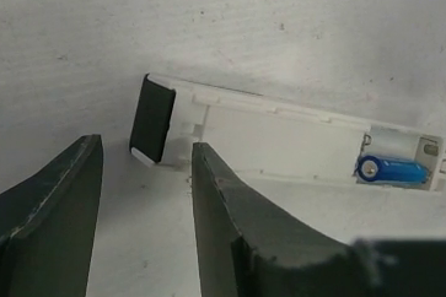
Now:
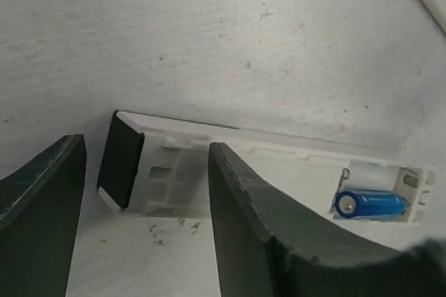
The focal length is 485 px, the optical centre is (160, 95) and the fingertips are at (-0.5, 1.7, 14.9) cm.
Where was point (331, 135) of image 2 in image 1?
[356, 101]
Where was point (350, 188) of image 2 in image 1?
[372, 153]
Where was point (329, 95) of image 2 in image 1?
[357, 62]
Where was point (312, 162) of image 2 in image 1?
[334, 125]
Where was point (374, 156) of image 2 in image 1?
[395, 122]
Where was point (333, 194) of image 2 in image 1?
[355, 159]
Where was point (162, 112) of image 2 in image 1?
[199, 66]
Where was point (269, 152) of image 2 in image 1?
[293, 113]
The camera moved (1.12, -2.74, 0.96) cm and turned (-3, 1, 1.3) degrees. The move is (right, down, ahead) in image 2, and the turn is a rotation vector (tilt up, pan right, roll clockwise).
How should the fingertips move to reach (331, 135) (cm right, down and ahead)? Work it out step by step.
Same point in image 1: (356, 101)
Lens distortion: small
Corrected for the turn = (356, 101) rotated by (3, -1, -1.3) degrees = (346, 71)
Parallax in y = 71 - 135 = -64 px
Pixels from centre = 71 - 95 = -24 px
Depth = (focal length * move down - pixels from centre * move ahead) / parallax = (485 * (-2.74) - (-24) * 0.96) / (-64) = (-1328.9 - (-23.04)) / (-64) = -1305.86 / (-64) = 20.4 cm
Right of the camera = (x - centre x) * depth / focal length = (331 - 160) * 20.4 / 485 = 7.2 cm
Down from the camera = (y - centre y) * depth / focal length = (135 - 95) * 20.4 / 485 = 1.7 cm
Offset = (right, down, depth) - fingertips = (7.2, 1.7, 20.4) - (-0.5, 1.7, 14.9) = (7.7, 0.0, 5.5) cm
Between the fingers? no
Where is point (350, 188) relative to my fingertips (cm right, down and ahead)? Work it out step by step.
Same point in image 1: (372, 153)
Lens distortion: small
Corrected for the turn = (372, 153) rotated by (3, -1, -1.3) degrees = (362, 122)
Parallax in y = 122 - 188 = -66 px
Pixels from centre = 122 - 95 = 27 px
Depth = (focal length * move down - pixels from centre * move ahead) / parallax = (485 * (-2.74) - 27 * 0.96) / (-66) = (-1328.9 - 25.92) / (-66) = -1354.82 / (-66) = 20.5 cm
Right of the camera = (x - centre x) * depth / focal length = (350 - 160) * 20.5 / 485 = 8.0 cm
Down from the camera = (y - centre y) * depth / focal length = (188 - 95) * 20.5 / 485 = 3.9 cm
Offset = (right, down, depth) - fingertips = (8.0, 3.9, 20.5) - (-0.5, 1.7, 14.9) = (8.5, 2.2, 5.6) cm
Between the fingers? no
